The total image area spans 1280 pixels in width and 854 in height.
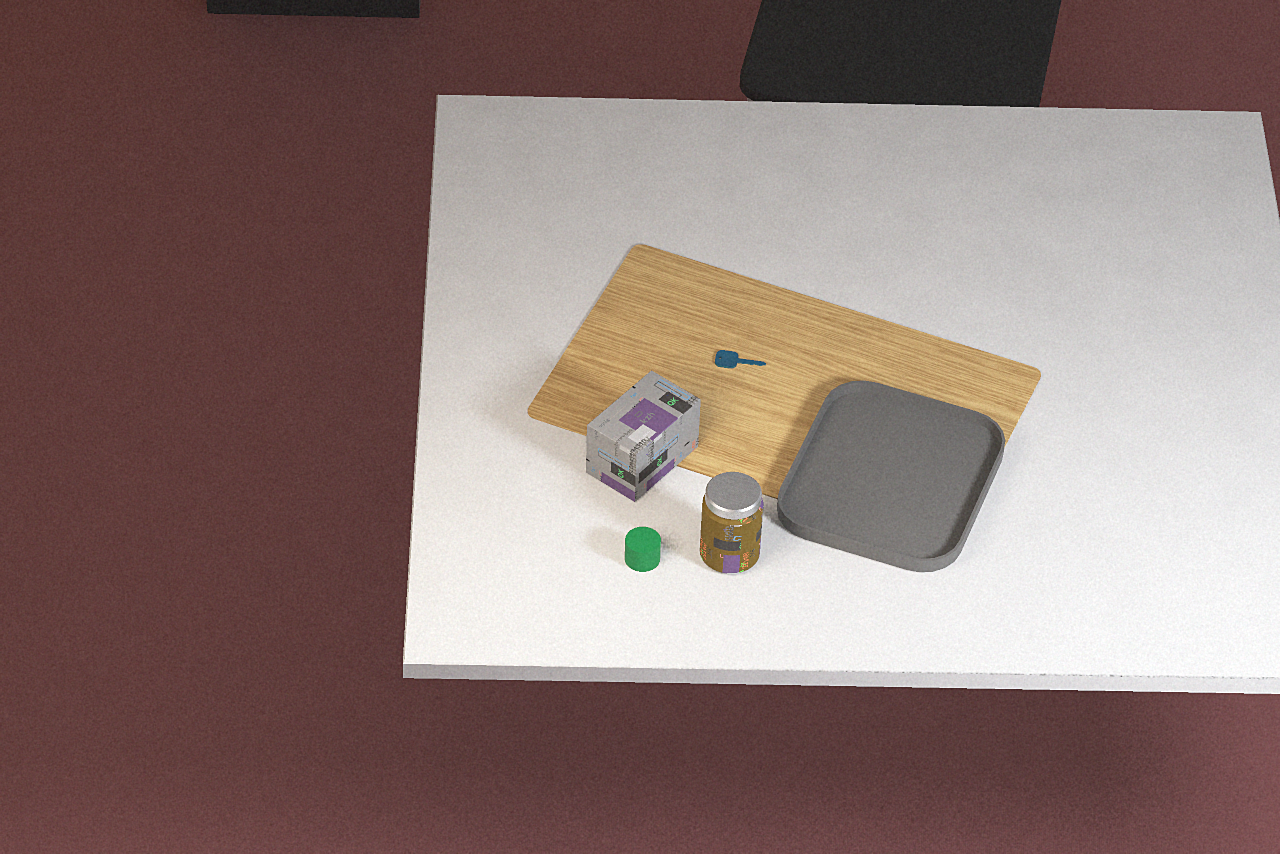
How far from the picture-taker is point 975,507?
4.219 meters

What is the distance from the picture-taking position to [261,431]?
18.392ft

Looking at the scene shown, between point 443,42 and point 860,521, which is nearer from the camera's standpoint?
point 860,521

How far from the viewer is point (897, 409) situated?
4.348m

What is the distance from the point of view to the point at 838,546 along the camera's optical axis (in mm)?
4191

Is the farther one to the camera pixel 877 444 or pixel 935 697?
pixel 935 697

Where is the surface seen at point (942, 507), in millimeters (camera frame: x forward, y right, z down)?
(4240, 343, 91)

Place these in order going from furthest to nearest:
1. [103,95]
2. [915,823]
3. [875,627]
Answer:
[103,95] → [915,823] → [875,627]

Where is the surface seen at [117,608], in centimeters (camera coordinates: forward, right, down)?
(535.0, -74.7, 25.9)

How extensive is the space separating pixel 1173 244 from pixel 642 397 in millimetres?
749

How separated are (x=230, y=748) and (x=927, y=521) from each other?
1.345 m

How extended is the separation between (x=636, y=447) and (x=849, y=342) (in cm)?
37.0

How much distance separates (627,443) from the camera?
4.192 m

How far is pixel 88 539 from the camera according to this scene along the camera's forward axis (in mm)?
5442

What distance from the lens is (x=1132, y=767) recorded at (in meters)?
5.194

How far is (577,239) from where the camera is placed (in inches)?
178.97

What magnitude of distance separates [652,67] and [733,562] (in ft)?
7.251
